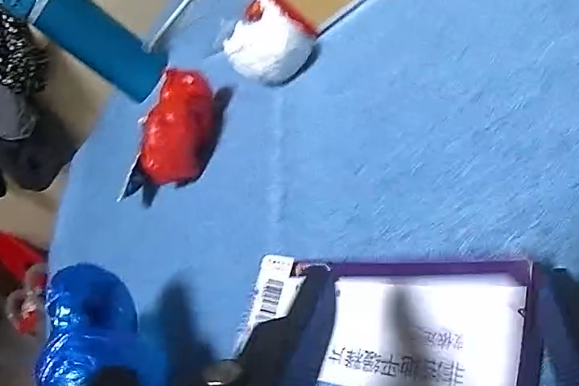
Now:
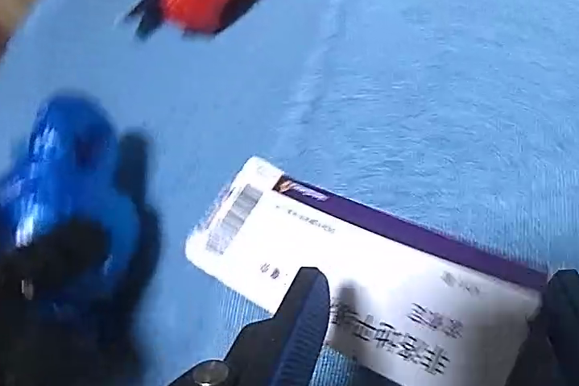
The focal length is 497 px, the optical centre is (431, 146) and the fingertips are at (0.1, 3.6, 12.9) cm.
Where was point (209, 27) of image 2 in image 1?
[192, 173]
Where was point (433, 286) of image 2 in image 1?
[424, 308]
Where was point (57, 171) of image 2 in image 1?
[77, 336]
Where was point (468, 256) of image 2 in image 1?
[434, 267]
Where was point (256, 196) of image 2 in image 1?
[279, 286]
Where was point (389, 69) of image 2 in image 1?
[332, 142]
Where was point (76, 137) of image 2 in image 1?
[83, 303]
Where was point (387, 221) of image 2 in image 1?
[368, 265]
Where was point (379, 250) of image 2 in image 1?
[375, 292]
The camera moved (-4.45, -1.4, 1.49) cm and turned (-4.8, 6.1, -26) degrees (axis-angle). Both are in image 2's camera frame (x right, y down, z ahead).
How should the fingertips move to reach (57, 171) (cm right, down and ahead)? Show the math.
Match in image 1: (77, 336)
Lens distortion: too large to triangulate
Estimated depth ≈ 14.9 cm
Right of the camera ≈ -14.2 cm
Down from the camera ≈ 0.9 cm
From the fingertips = (right, down, depth) - fingertips = (-14.2, 0.9, 14.9) - (0.1, 3.6, 12.9) = (-14.3, -2.7, 2.0) cm
Between the fingers? no
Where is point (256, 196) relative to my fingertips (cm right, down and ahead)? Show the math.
Match in image 1: (279, 286)
Lens distortion: too large to triangulate
Estimated depth ≈ 16.7 cm
Right of the camera ≈ -6.2 cm
Down from the camera ≈ 1.8 cm
From the fingertips = (right, down, depth) - fingertips = (-6.2, 1.8, 16.7) - (0.1, 3.6, 12.9) = (-6.3, -1.8, 3.8) cm
Between the fingers? no
